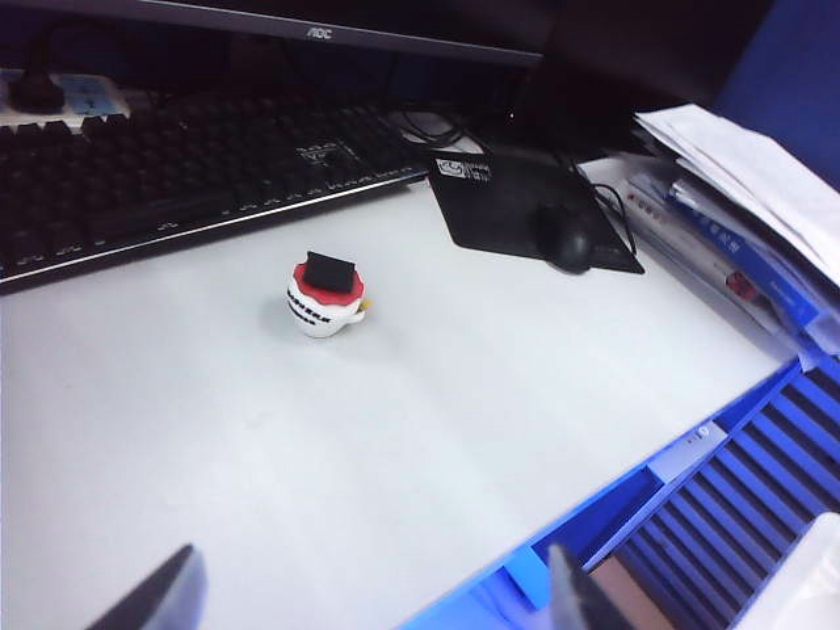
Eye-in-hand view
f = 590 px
[request] Whether the doll located at x=324, y=295 is to the gripper's right. Yes or no?
[reply] No.
[request] Please report the distance between the lens and the doll located at x=324, y=295. (Unit: mm) Reply in plain English.
[reply] The depth is 413mm.
